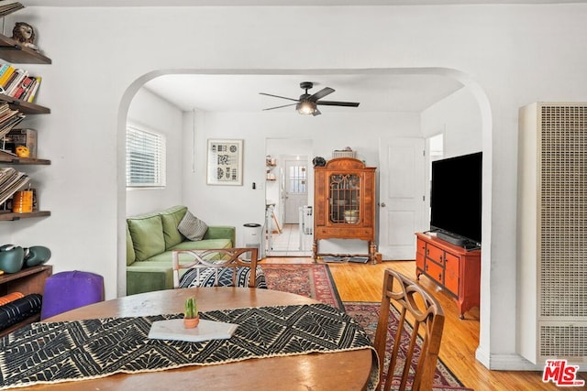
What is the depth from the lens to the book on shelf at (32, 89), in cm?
232.6
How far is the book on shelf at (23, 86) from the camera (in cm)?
223.8
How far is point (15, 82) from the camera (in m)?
2.189
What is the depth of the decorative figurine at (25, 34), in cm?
225.4
